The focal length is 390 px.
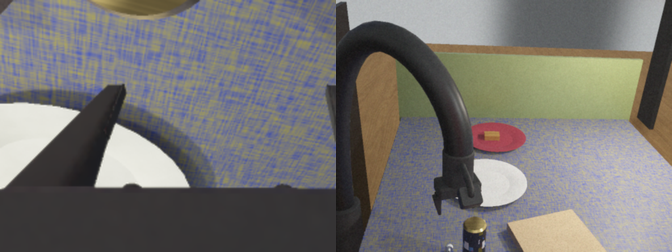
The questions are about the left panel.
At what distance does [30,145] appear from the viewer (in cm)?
39.9

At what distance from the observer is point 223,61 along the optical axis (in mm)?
297

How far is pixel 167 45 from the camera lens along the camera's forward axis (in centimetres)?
29.4

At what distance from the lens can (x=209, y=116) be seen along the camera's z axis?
1.132 feet

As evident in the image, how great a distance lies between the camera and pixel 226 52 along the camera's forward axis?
290 millimetres

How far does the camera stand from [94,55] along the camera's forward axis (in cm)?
31.3
